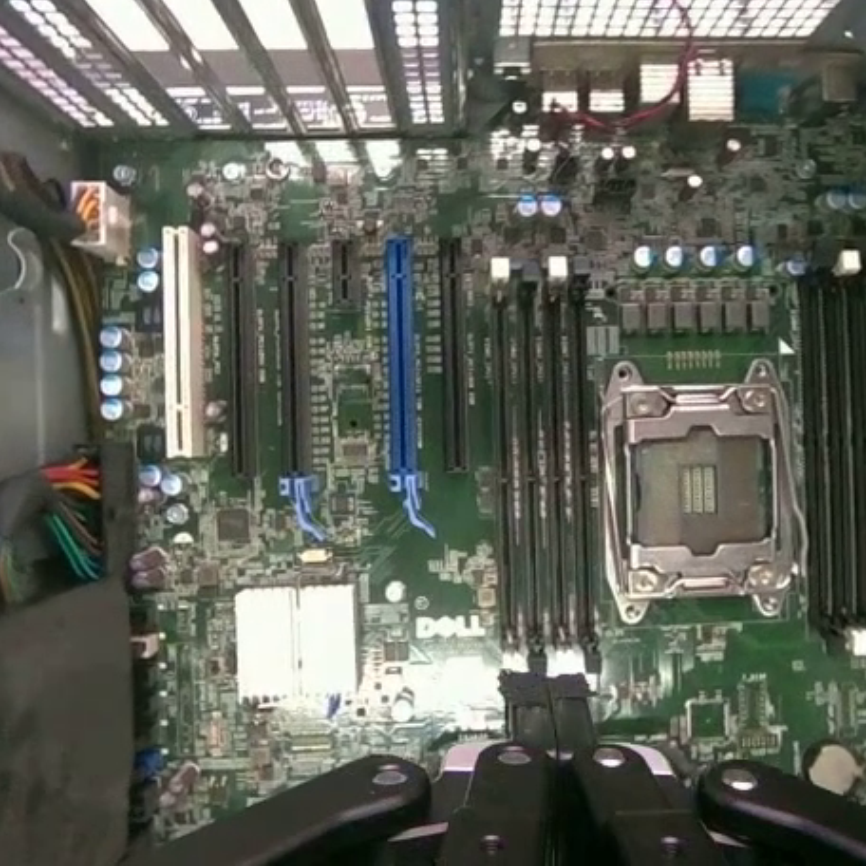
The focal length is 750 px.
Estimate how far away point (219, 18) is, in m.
0.209
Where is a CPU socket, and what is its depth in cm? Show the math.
Location: (701, 509)
Edge pixels: (696, 386), (707, 594)
Apparent size = √((707 - 696)² + (594 - 386)²) = 208 px
Actual size ≈ 8.2 cm
Depth = focal length · actual size / apparent size = 750 · 8.2 / 208 = 29.6 cm
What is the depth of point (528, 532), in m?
0.293
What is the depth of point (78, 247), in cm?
26.9
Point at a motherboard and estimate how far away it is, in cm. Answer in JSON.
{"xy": [473, 409], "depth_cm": 29.4}
